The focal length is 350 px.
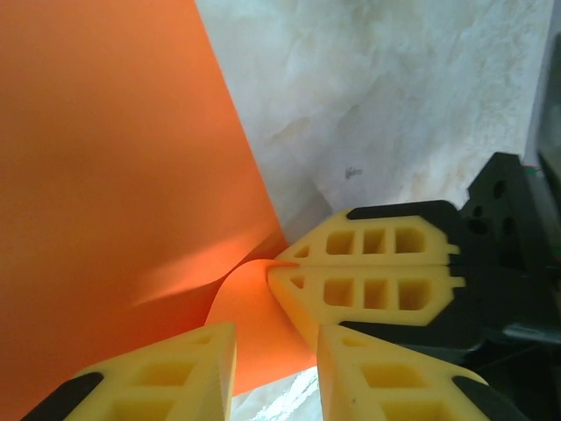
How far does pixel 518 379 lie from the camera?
9.7 centimetres

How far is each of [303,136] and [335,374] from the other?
9.1 centimetres

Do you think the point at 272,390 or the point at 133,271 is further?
the point at 272,390

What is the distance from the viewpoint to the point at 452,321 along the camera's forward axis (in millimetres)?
85

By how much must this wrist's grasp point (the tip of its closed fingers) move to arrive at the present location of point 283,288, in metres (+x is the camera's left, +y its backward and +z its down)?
(-0.002, -0.018, -0.010)

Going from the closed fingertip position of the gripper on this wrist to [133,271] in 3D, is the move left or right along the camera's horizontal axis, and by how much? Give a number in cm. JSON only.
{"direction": "left", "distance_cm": 4.0}

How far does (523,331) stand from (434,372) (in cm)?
3.2

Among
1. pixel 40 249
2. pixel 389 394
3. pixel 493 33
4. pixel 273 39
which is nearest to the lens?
pixel 389 394

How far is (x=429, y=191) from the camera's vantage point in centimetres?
24.5

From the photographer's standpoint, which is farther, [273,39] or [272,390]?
[272,390]

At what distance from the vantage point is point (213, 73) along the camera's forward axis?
101mm

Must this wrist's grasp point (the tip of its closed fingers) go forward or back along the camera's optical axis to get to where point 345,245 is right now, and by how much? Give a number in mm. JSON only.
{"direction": "forward", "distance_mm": 29}

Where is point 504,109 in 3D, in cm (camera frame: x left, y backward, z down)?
(-23.4, -34.7, -10.6)

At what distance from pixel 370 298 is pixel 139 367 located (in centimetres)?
6.6

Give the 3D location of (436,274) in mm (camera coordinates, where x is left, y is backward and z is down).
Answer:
(-45, -95, 17)

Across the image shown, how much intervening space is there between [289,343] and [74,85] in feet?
0.326

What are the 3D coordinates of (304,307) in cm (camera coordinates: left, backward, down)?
(-0.9, -10.4, 2.8)

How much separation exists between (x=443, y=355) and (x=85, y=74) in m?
0.108

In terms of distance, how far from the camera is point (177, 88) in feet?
0.309

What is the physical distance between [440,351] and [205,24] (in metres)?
0.106

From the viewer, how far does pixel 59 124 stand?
0.076 m

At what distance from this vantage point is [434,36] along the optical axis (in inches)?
7.89

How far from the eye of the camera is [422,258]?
0.330 feet

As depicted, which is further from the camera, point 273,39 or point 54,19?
point 273,39

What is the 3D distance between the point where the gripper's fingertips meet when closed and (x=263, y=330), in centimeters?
2.7

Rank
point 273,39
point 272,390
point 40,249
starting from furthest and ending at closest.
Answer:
point 272,390
point 273,39
point 40,249

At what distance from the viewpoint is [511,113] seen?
1.225 feet
